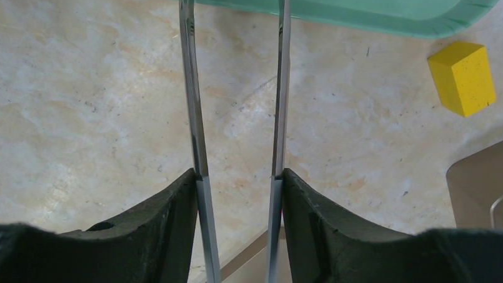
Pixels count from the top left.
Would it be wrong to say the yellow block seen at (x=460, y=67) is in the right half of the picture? No.
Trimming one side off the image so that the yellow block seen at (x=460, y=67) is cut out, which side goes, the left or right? Right.
